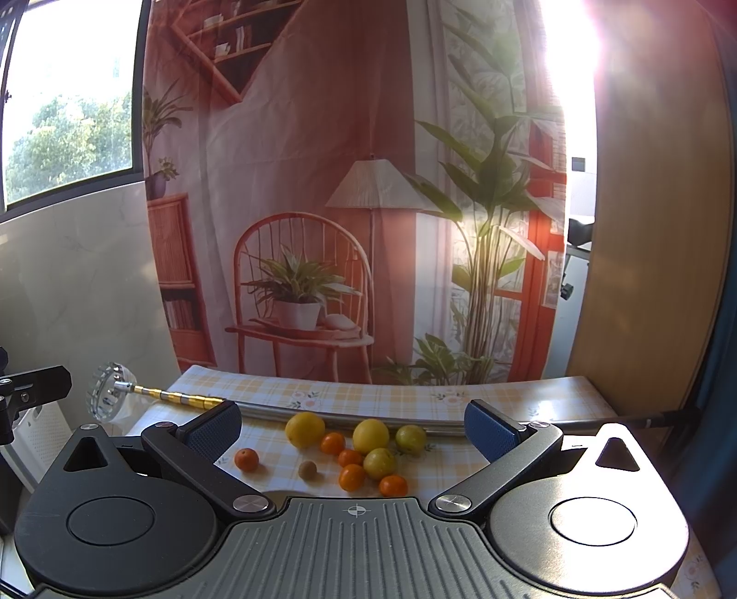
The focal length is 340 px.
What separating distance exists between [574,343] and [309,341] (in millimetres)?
715

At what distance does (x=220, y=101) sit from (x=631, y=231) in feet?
3.410

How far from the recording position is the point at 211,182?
86.1 centimetres

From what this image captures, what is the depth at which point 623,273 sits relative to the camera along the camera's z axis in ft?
1.715

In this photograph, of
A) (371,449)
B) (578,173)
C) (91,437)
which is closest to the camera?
(91,437)

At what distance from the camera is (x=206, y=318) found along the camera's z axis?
104.3 cm

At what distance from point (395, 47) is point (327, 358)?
870 mm

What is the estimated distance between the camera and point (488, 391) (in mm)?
642

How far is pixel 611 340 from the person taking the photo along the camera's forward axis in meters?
0.572

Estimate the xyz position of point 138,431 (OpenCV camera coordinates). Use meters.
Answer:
(-0.404, 0.206, 0.533)

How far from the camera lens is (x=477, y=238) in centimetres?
77.7

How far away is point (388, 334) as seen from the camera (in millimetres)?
944

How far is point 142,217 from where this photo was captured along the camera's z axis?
1.113 metres

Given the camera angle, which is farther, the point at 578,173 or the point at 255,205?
the point at 578,173

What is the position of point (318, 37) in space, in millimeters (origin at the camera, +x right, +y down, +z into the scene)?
(-90, -715, 642)

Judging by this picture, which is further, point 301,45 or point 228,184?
point 228,184

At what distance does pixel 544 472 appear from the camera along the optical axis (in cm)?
7.2

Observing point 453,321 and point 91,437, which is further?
point 453,321

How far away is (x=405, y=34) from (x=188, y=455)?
0.913 m

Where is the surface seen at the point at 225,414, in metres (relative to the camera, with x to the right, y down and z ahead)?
(-0.046, 0.033, 0.114)

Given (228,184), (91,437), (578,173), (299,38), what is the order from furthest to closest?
(578,173) > (228,184) > (299,38) > (91,437)

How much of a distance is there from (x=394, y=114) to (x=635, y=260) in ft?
2.014

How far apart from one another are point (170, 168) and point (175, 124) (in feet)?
0.468
